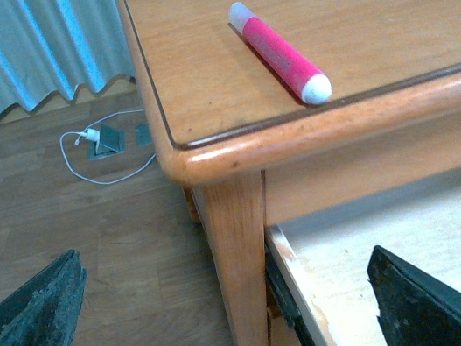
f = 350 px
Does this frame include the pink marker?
yes
